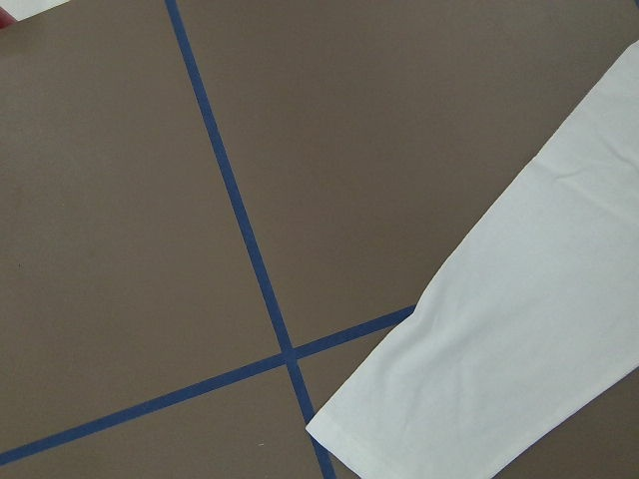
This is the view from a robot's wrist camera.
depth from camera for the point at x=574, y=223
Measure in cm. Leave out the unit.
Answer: 38.8
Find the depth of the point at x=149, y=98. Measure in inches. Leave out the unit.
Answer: 17.3
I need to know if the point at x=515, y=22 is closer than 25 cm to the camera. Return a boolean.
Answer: false
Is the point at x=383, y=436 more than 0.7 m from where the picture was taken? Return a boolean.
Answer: false
